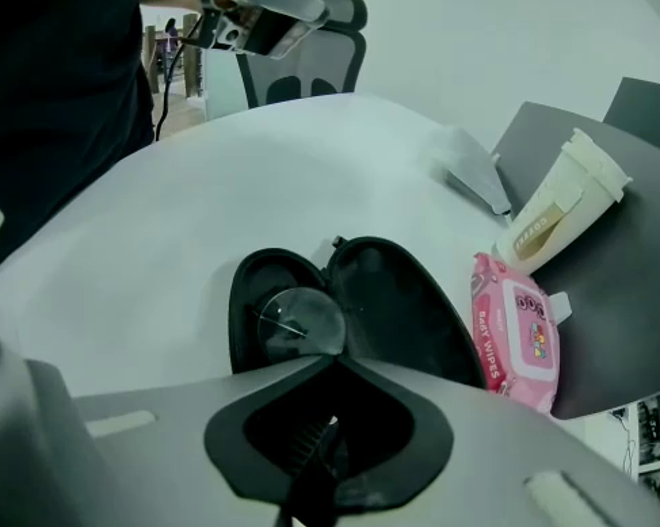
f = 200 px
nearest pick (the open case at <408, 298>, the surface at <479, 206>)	open case at <408, 298>
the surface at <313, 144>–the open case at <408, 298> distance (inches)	10.8
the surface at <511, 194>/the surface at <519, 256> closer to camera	surface at <519, 256>
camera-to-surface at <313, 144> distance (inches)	11.6
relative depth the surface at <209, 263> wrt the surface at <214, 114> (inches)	-63.5
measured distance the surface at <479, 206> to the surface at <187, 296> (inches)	17.4
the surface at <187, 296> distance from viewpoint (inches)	5.1
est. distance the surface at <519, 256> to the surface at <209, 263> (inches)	12.6
